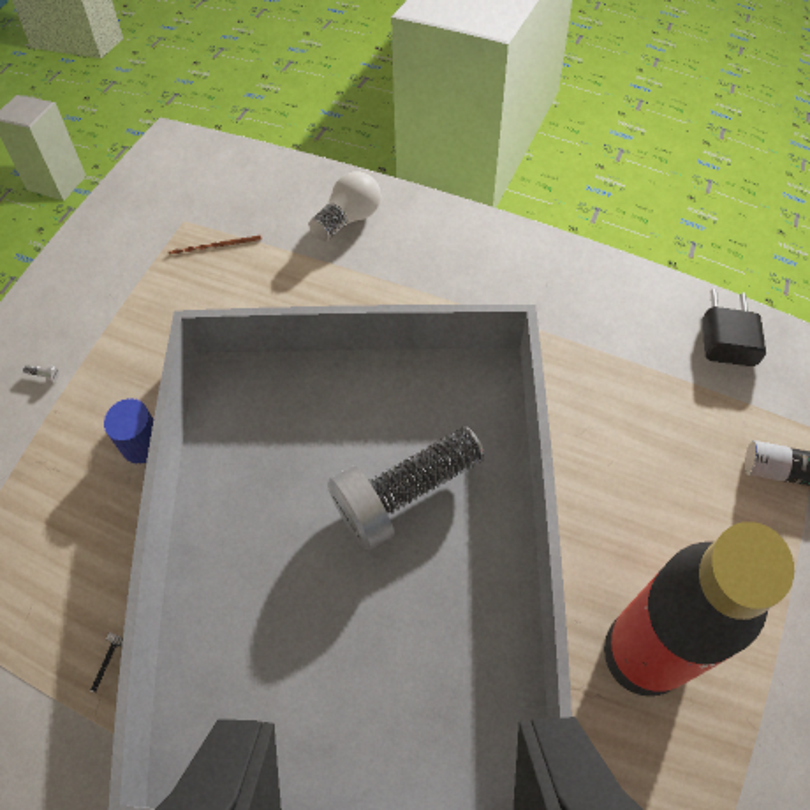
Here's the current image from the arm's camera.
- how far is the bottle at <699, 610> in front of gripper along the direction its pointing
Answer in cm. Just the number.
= 12.9
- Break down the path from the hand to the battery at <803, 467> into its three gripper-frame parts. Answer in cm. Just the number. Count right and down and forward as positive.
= (+21.2, -0.1, +25.2)
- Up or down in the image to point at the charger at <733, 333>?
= up
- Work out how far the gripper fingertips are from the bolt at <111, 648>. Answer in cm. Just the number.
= 27.0
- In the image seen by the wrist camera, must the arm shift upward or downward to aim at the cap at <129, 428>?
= up
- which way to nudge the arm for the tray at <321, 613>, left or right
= left
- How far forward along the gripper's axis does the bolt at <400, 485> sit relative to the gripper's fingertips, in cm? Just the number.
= 24.2
